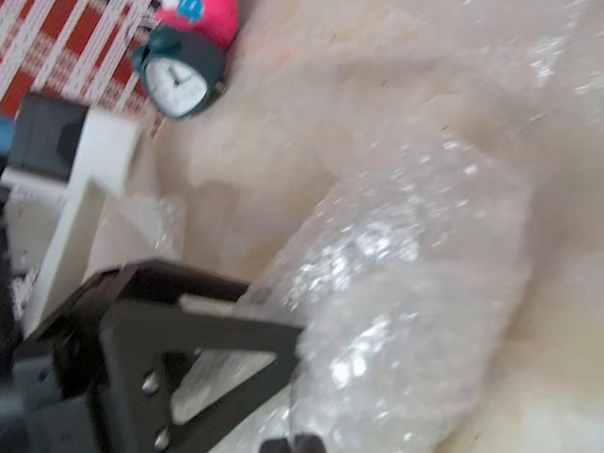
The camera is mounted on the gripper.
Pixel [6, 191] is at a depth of 189 mm.
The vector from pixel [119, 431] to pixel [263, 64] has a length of 409 mm.
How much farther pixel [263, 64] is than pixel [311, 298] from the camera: 305 mm.
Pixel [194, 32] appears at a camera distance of 547 mm.
